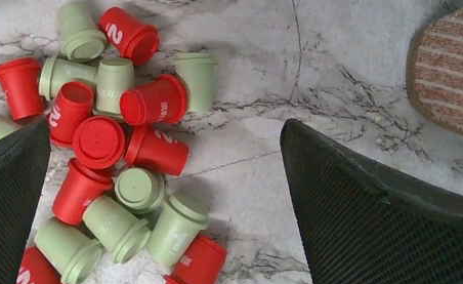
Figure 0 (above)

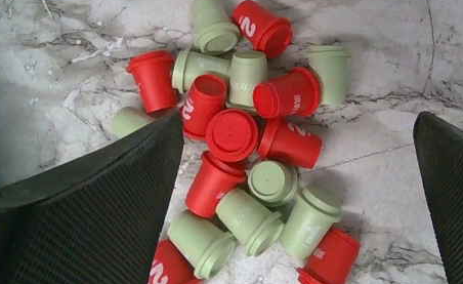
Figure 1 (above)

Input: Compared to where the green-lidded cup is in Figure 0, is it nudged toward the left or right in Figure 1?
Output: right
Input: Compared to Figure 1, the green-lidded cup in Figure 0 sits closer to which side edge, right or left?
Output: left
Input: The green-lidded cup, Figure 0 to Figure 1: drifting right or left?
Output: right
